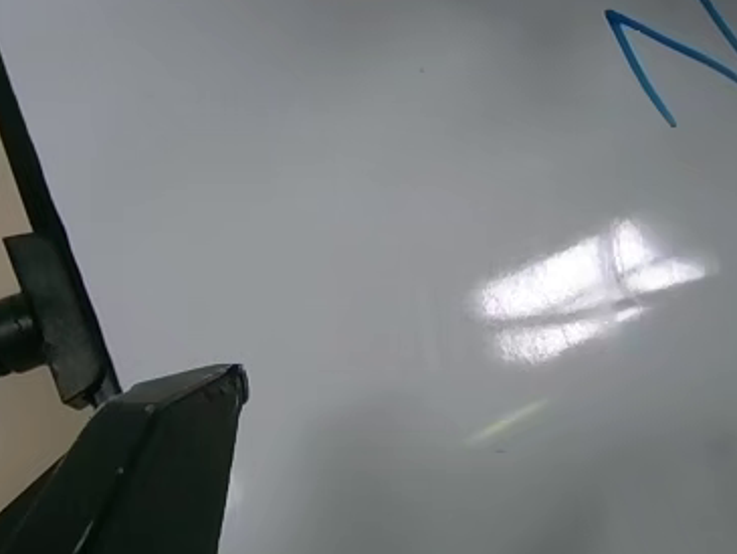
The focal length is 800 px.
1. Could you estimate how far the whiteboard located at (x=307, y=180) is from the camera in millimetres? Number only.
162
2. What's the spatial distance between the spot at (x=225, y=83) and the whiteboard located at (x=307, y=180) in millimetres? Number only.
27
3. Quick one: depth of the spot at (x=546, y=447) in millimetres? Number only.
145
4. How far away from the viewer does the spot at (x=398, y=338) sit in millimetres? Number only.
152
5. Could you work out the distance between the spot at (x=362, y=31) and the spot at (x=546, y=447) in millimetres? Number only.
95
